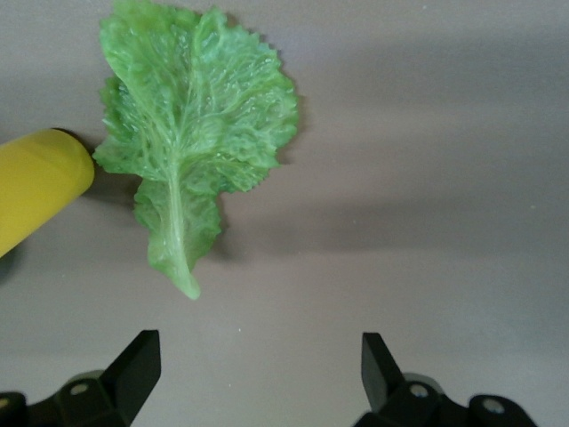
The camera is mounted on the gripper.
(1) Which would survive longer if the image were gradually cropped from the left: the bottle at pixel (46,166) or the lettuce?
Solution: the lettuce
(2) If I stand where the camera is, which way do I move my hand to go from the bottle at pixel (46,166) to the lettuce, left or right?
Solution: right
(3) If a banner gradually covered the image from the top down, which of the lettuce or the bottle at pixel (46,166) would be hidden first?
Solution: the lettuce
